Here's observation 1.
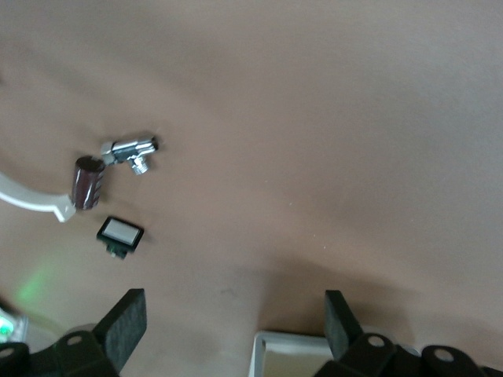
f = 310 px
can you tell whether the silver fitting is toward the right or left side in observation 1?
Left
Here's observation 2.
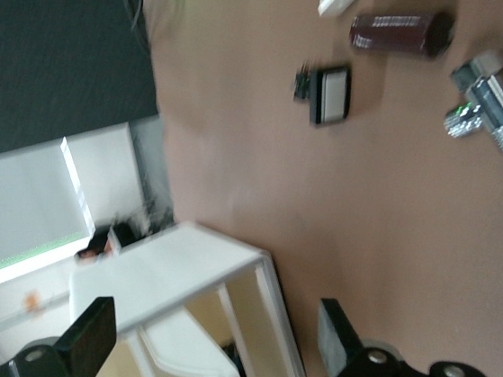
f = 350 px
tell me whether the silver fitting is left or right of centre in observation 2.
Right
